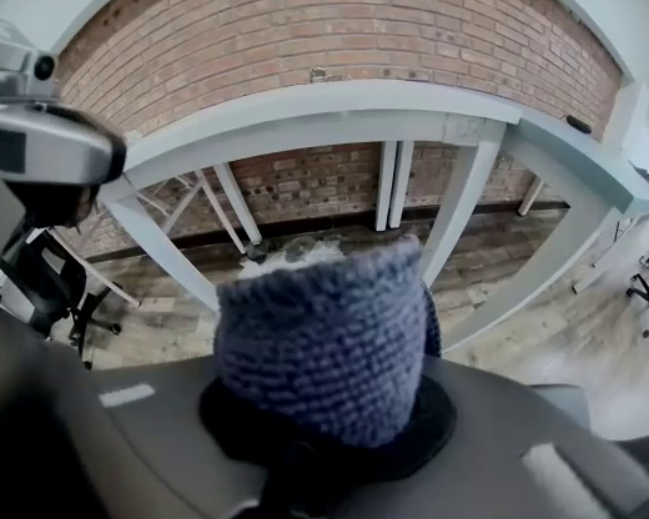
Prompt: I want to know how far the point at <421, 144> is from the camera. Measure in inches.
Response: Roughly 28.8 inches from the viewpoint.

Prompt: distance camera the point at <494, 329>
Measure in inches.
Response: 24.8 inches from the camera.

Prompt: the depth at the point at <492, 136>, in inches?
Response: Roughly 7.9 inches.

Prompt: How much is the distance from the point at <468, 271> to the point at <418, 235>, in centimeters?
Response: Roughly 34.4 centimeters in a straight line.

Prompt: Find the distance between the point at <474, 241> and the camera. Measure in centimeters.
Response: The depth is 92.5 centimeters.

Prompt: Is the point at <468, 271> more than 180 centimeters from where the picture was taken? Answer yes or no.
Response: no

